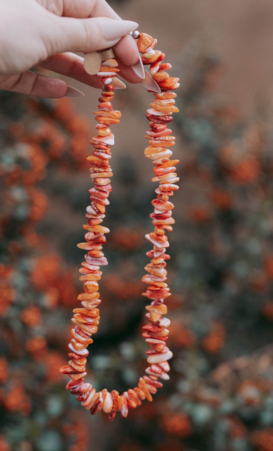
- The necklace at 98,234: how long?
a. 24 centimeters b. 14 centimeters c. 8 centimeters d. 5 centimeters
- a
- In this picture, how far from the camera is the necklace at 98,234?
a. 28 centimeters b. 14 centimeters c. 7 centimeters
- a
